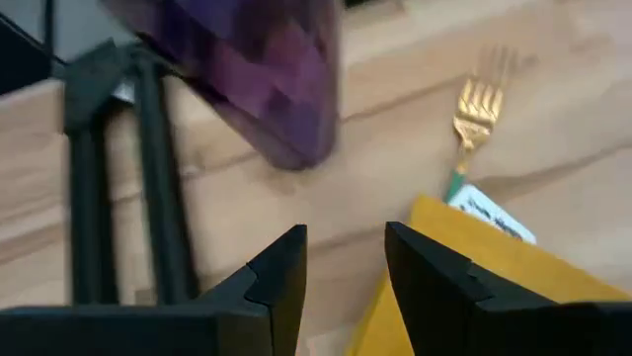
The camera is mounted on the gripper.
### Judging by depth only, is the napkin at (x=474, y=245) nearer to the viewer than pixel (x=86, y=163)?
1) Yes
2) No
1

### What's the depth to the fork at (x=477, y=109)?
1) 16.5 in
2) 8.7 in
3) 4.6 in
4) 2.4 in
2

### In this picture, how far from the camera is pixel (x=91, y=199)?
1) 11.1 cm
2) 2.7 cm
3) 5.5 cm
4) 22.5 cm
4

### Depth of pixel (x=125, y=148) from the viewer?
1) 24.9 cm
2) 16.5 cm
1

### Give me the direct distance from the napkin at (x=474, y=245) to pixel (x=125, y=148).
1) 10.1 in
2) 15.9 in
1

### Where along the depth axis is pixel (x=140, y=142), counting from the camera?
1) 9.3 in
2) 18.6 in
1

